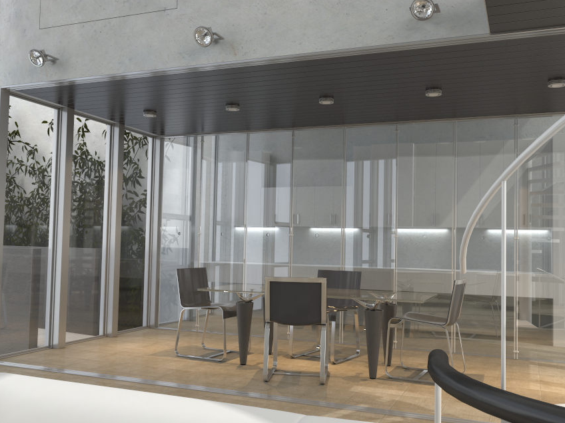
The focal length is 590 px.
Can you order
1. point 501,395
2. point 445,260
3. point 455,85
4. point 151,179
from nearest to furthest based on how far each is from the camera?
1. point 501,395
2. point 455,85
3. point 445,260
4. point 151,179

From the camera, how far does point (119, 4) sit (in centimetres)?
533

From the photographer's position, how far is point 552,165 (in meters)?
6.42

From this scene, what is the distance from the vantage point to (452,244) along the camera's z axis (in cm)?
680

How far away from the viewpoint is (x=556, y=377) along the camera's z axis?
5.56 metres

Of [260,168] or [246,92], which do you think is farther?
[260,168]

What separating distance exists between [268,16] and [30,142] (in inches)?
123

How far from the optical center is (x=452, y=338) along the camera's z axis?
22.1ft

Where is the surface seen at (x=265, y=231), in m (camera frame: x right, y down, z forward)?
(-0.22, 0.26, 7.67)

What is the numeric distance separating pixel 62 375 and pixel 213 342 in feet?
7.15

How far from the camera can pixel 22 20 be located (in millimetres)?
5766

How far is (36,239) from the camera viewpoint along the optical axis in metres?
6.40

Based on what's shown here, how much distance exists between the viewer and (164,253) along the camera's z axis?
8261 millimetres

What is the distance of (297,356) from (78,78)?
3549mm

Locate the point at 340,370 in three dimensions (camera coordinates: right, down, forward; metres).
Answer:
(0.56, 1.53, 5.67)

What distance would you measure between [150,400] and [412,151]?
5661 mm

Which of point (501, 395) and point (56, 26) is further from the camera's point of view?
point (56, 26)

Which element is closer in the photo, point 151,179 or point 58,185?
point 58,185

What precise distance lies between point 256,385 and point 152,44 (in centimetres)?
308

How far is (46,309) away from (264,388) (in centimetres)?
296

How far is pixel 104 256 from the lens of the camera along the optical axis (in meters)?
7.43

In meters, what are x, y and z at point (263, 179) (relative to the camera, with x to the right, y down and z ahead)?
(-0.25, -0.42, 7.73)

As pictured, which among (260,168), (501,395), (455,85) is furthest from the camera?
(260,168)
